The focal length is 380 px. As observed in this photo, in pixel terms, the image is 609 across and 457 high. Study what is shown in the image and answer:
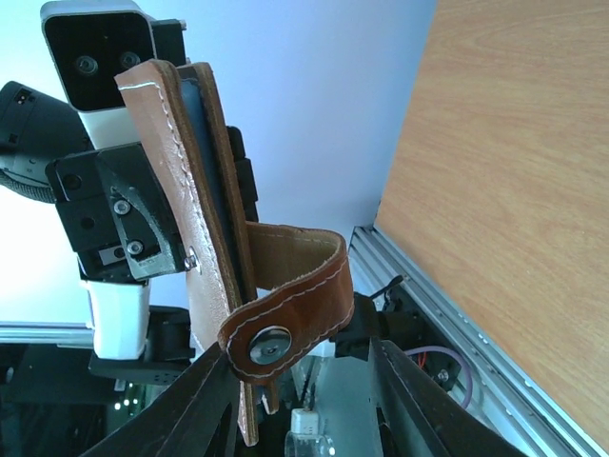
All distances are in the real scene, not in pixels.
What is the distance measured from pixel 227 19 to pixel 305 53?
14.3 centimetres

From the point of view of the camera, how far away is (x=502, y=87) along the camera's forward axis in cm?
46.2

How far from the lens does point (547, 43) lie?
1.330 ft

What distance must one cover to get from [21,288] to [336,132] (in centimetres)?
69.2

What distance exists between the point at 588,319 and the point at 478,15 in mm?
421

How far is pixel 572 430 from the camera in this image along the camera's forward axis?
34.9 centimetres

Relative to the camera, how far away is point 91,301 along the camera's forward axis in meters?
0.37

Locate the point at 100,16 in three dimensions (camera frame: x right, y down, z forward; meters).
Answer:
(-0.084, -0.088, 0.155)

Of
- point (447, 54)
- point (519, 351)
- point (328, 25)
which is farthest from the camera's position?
point (328, 25)

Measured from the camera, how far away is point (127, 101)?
0.347ft

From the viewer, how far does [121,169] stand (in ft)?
0.53

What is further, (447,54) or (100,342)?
(447,54)

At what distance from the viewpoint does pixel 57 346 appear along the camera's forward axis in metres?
0.83

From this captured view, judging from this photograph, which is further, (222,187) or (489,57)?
(489,57)

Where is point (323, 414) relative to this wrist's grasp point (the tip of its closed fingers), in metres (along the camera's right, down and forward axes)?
(0.052, 0.435, 0.830)

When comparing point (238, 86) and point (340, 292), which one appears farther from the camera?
point (238, 86)

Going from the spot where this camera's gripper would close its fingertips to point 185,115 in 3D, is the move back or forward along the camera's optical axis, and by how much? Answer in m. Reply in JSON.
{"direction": "back", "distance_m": 0.019}

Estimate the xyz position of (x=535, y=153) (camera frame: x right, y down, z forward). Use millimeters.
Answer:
(257, -79, 408)

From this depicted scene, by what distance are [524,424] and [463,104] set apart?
0.41m

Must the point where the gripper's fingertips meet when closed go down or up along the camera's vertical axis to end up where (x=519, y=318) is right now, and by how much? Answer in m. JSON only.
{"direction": "down", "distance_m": 0.068}

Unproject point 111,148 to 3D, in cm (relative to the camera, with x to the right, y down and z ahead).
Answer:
(-9.3, -3.8, 18.1)

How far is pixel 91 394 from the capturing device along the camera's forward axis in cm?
81.0

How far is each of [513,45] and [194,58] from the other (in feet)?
1.57

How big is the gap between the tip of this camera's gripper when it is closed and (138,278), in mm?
123

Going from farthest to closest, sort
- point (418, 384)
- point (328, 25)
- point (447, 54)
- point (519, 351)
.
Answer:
point (328, 25) > point (447, 54) > point (519, 351) > point (418, 384)

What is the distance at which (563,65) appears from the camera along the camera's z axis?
0.38 metres
